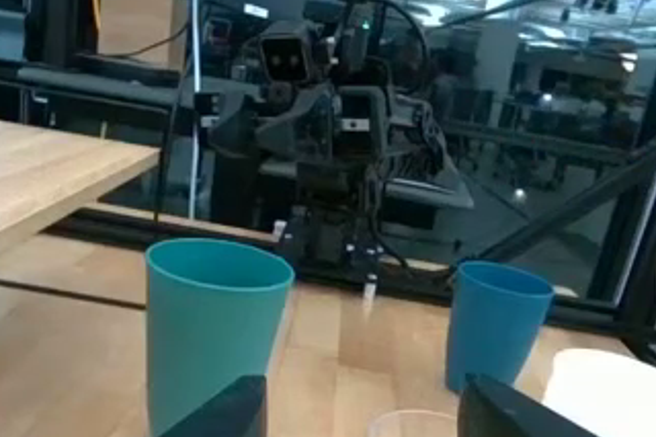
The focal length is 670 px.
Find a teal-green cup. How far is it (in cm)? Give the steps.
Position in the image: (193, 306)
Endpoints: (148, 338), (275, 338)
Size in the image = 275 - 148 = 127 px
Physical size ≈ 7.1 cm
Depth = focal length · physical size / size in the image = 670 · 7.1 / 127 = 37.5 cm
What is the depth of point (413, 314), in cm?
71.4
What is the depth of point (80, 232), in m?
0.787
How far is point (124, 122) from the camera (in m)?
1.150
